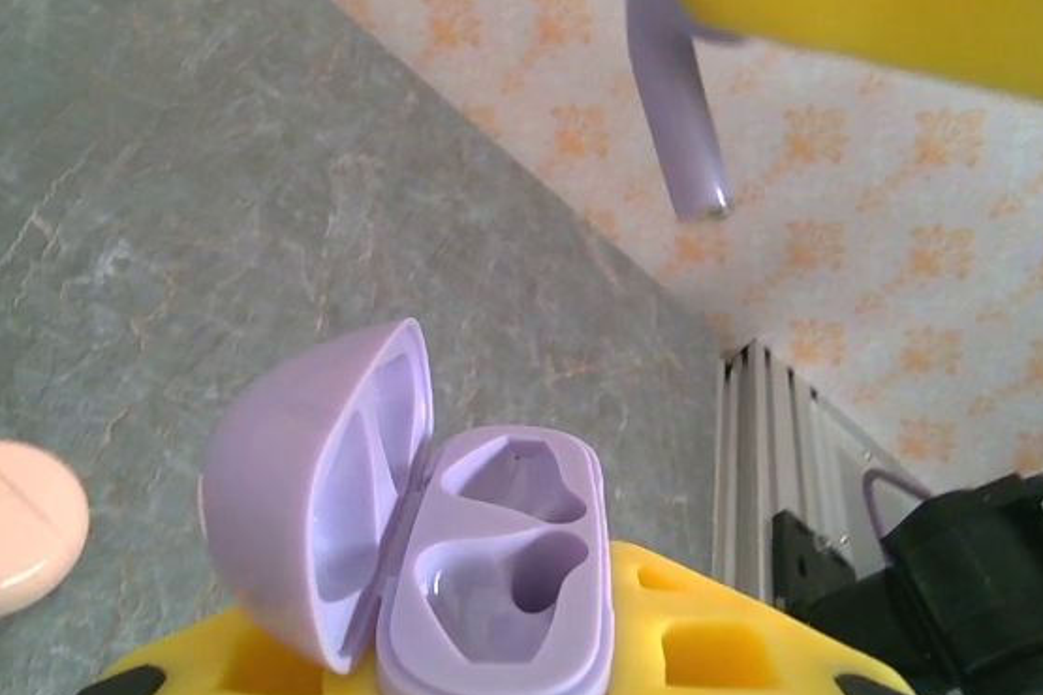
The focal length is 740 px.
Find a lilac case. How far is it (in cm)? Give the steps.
Pixel: (463, 553)
Opposite edges: (207, 540), (606, 540)
Size in pixels = 606 − 207 = 399 px
Actual size ≈ 3.8 cm
Depth = focal length × actual size ÷ size in pixels = 740 × 3.8 ÷ 399 = 7.0 cm
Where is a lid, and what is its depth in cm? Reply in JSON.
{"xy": [316, 455], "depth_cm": 5.9}
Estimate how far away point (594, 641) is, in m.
0.060
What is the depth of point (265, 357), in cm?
31.5
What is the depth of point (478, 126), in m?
0.599
